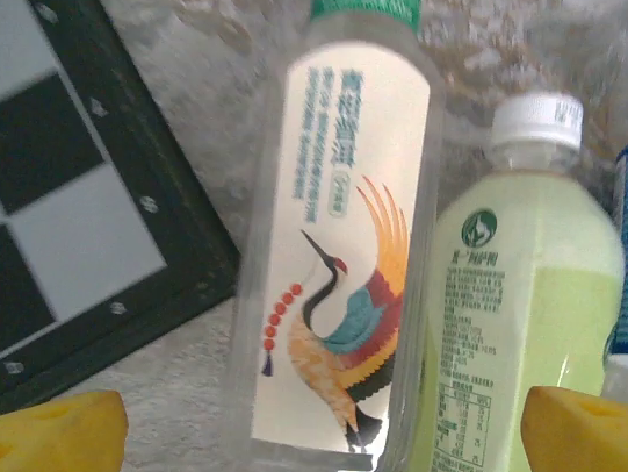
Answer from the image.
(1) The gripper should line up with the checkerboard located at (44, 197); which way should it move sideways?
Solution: Left
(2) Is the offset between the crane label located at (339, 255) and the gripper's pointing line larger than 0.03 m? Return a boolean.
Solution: False
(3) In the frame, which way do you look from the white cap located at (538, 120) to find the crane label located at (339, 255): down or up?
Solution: Down
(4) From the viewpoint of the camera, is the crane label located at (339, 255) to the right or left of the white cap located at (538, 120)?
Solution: Left
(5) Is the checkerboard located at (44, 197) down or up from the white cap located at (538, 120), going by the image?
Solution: Down
